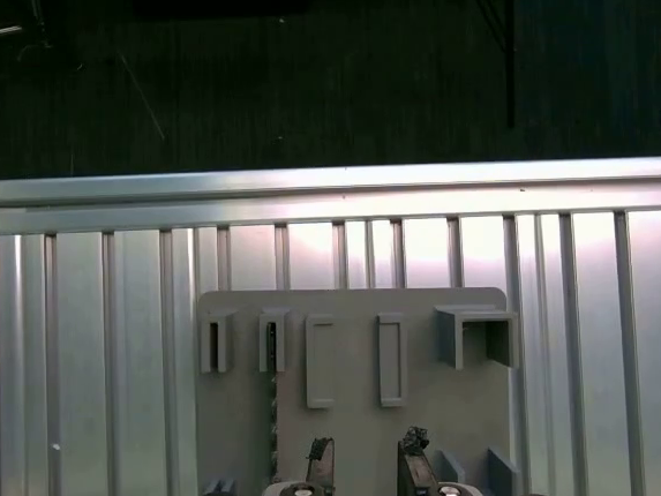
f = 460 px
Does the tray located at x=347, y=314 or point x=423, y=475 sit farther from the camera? The farther one is the tray located at x=347, y=314.
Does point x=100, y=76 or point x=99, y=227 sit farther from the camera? The farther one is point x=100, y=76.
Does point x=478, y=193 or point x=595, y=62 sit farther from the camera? The farther one is point x=595, y=62.
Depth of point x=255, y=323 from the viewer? 30.3 cm from the camera.
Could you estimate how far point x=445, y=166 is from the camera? 31.9 cm.
